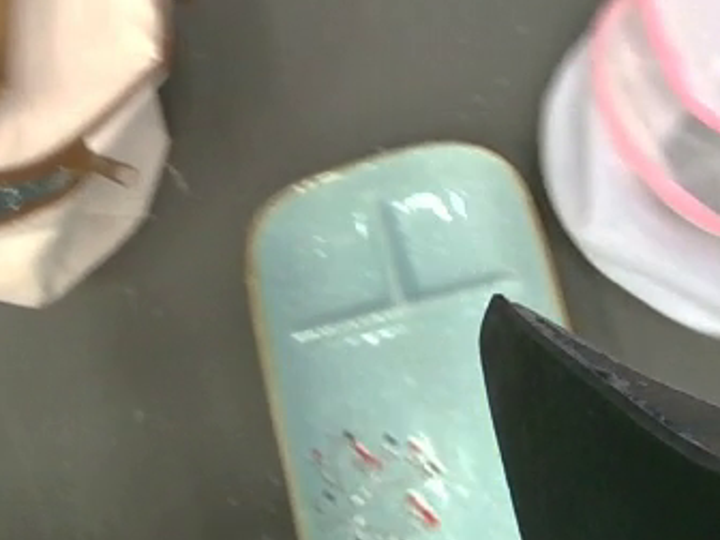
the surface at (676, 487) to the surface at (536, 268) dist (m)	0.300
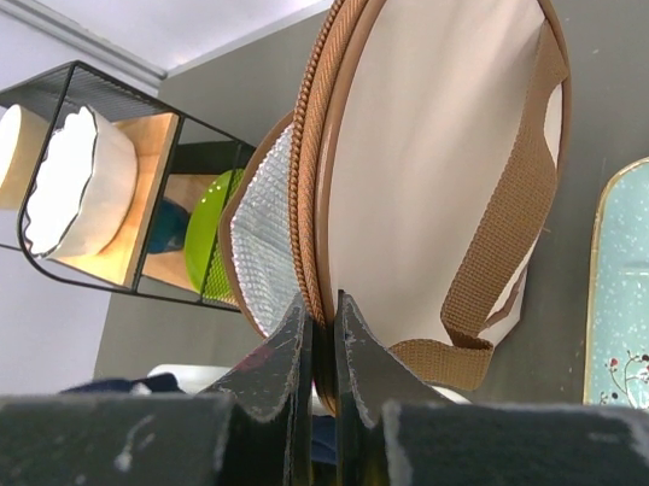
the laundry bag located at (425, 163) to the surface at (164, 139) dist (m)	0.305
